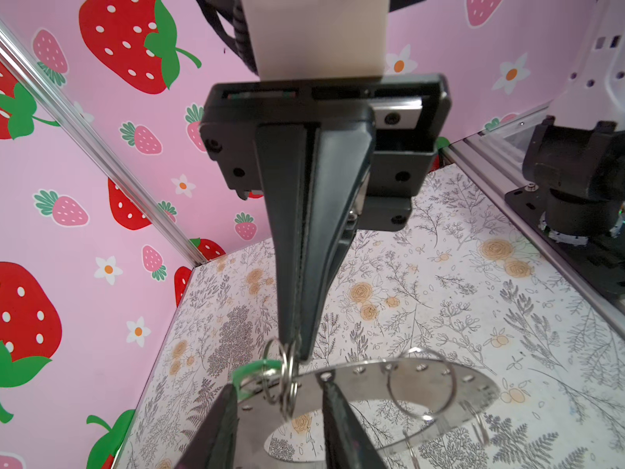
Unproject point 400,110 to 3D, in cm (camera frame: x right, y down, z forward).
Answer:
(3.4, -4.5, 11.0)

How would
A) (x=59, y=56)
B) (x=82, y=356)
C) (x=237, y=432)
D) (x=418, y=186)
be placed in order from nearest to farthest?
(x=237, y=432)
(x=418, y=186)
(x=82, y=356)
(x=59, y=56)

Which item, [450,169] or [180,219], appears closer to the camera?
[450,169]

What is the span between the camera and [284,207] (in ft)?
0.307

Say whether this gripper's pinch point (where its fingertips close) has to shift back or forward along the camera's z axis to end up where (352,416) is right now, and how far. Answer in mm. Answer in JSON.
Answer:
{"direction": "back", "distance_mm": 18}

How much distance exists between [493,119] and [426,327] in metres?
0.481

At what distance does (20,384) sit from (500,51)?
978 millimetres

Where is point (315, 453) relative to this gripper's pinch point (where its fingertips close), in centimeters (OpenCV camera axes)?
(1.5, 19.8, 22.4)

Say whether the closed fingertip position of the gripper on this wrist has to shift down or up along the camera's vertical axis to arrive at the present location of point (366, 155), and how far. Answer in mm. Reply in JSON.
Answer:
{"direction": "up", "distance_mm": 81}

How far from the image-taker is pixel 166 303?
654 mm

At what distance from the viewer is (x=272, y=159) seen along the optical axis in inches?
3.86

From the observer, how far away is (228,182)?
13.9cm

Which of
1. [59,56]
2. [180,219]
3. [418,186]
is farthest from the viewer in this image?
[180,219]

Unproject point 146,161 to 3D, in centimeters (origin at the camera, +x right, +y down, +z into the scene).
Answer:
(-42.1, -17.1, 62.4)

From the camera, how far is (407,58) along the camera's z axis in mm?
542

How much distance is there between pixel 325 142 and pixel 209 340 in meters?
0.532

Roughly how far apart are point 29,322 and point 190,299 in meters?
0.312

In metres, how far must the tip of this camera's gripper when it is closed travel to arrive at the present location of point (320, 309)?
0.034

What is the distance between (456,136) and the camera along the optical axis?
25.13 inches

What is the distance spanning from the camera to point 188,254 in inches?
30.64

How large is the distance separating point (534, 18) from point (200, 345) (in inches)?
32.96

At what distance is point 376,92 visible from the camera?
0.112 metres

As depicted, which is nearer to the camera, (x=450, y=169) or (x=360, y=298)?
(x=360, y=298)

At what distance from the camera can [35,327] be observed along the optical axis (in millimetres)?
384

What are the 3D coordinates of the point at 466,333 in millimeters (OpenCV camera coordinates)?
(191, 118, 352)

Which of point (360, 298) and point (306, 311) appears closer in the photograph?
point (306, 311)

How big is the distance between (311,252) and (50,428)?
22.66 inches
